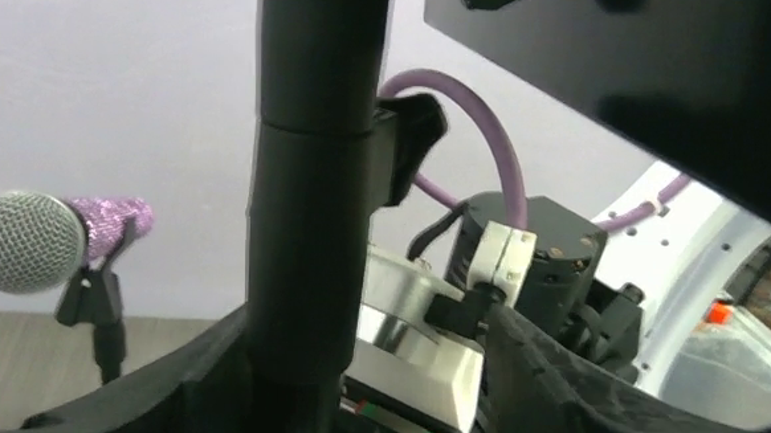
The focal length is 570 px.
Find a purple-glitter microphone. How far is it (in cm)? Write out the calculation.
Position in the image: (37, 235)
Edges: (54, 286), (60, 199)
Size in pixels = sqrt((60 - 54)^2 + (286 - 199)^2) = 87 px
Physical size ≈ 4.2 cm
Distance from the camera = focal length * physical size / size in pixels = 570 * 4.2 / 87 = 27.5 cm
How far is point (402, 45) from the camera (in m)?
0.59
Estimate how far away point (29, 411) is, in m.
0.52
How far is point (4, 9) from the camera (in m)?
0.50
